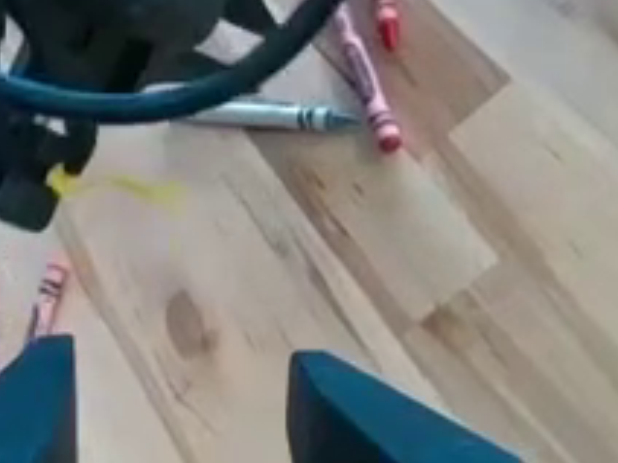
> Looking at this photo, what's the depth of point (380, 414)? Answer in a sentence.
The estimated depth of point (380, 414) from the camera is 89 mm.
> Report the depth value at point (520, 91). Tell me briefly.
The depth of point (520, 91) is 353 mm.
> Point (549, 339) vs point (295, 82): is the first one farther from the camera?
no
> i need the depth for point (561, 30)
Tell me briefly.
The camera depth at point (561, 30) is 353 mm.
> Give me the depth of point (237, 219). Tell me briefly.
The camera depth at point (237, 219) is 386 mm.
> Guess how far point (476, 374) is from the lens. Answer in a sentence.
Relative to the camera, point (476, 374) sits at a depth of 328 mm.
